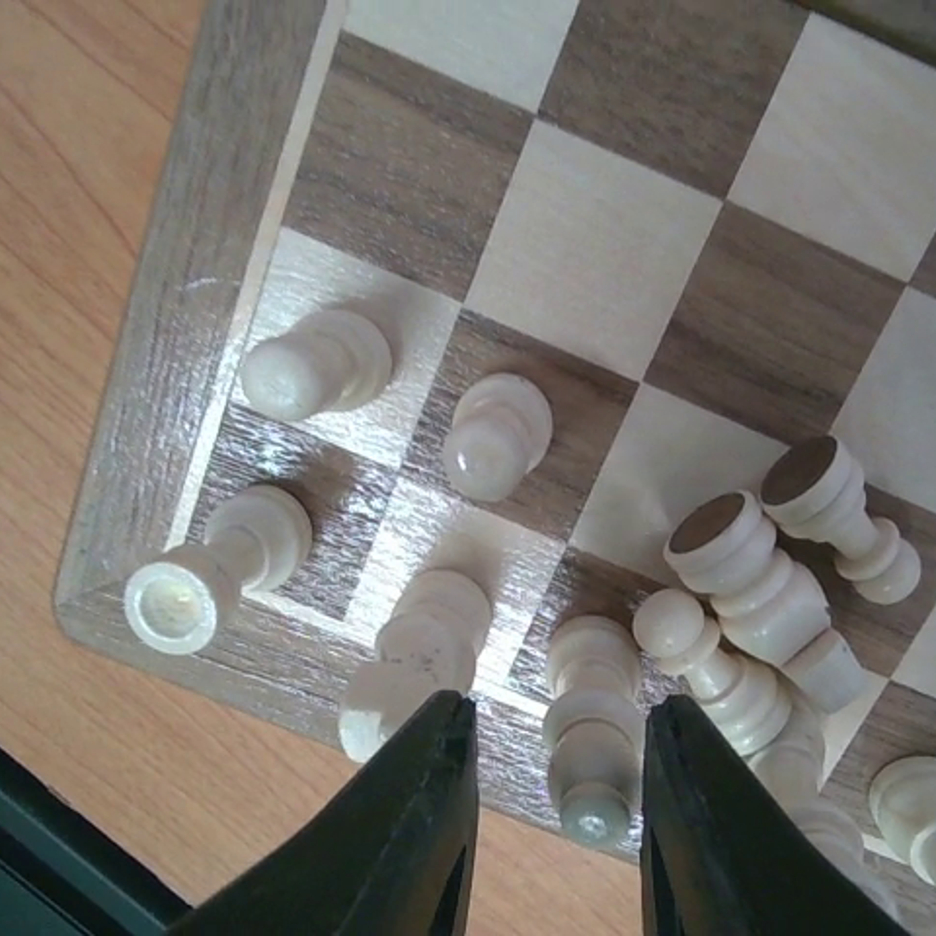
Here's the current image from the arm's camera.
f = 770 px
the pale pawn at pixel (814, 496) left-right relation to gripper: right
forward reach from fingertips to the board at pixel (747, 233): 5 centimeters
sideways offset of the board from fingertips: right by 3 centimeters
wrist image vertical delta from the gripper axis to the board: up by 5 centimeters
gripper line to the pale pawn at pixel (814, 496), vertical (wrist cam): up by 2 centimeters
